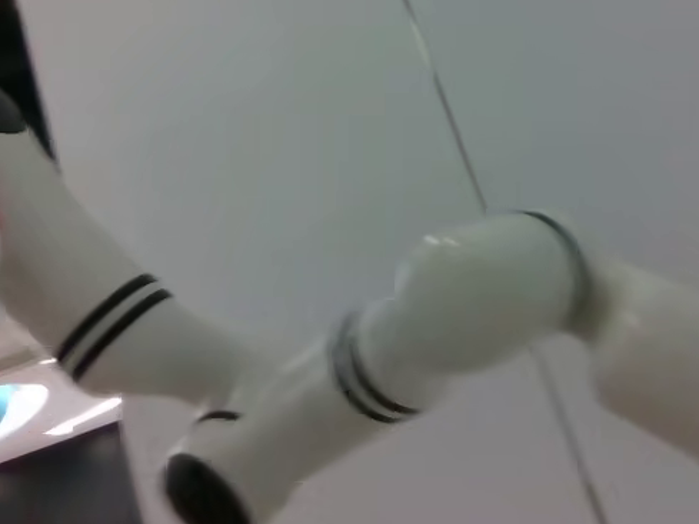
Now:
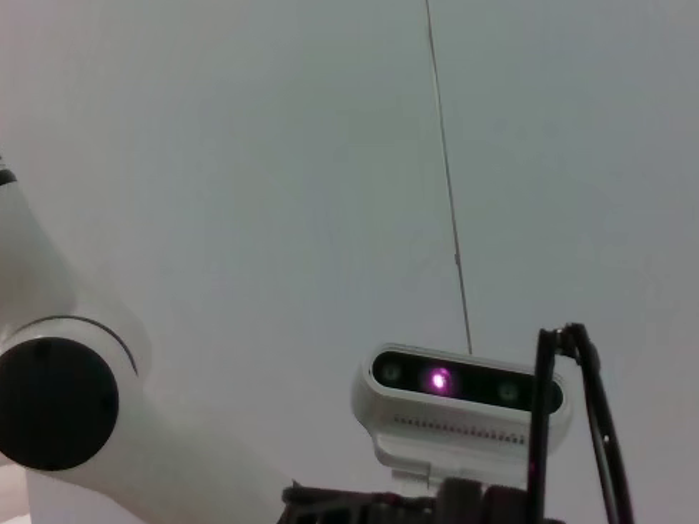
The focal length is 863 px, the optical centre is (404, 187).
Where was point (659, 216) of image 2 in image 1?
out of view
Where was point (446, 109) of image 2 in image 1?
[502, 210]
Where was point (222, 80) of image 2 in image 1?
[301, 232]
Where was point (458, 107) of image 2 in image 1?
[512, 207]
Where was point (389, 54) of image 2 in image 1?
[441, 176]
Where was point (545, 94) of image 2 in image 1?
[586, 178]
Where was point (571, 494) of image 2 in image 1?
out of view
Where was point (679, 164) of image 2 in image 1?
out of view
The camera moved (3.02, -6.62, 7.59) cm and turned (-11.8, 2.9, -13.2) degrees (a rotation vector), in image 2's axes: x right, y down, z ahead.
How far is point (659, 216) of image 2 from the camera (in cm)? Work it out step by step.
Match in image 1: out of view, so can't triangulate
Estimated depth: about 78.0 cm
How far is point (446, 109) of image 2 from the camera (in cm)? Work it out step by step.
Match in image 1: (502, 210)
Lens distortion: small
Without the rotation = (502, 210) rotated by (11.8, -2.9, 13.2) degrees = (472, 50)
Disparity in y = 50 - 109 = -59 px
Pixels from centre = 50 - 187 = -137 px
Depth = (focal length * move down - pixels from centre * move ahead) / disparity = (863 * (-6.62) - (-137) * 7.59) / (-59) = (-5713.06 - (-1039.83)) / (-59) = -4673.23 / (-59) = 79.2 cm
